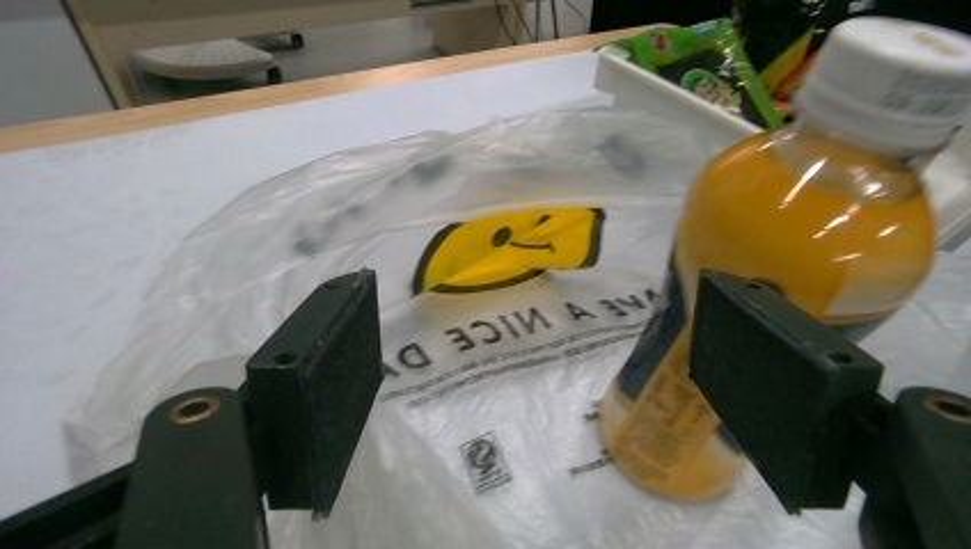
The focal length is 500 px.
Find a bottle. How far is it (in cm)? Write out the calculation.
Location: (802, 229)
Edges: (706, 169), (867, 322)
Span in the image = sqrt((867 - 706)^2 + (322 - 169)^2) = 222 px
Actual span ≈ 5.7 cm
Depth = focal length * actual span / span in the image = 500 * 5.7 / 222 = 12.8 cm
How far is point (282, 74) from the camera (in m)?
1.772
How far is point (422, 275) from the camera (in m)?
0.235
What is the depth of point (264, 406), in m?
0.068
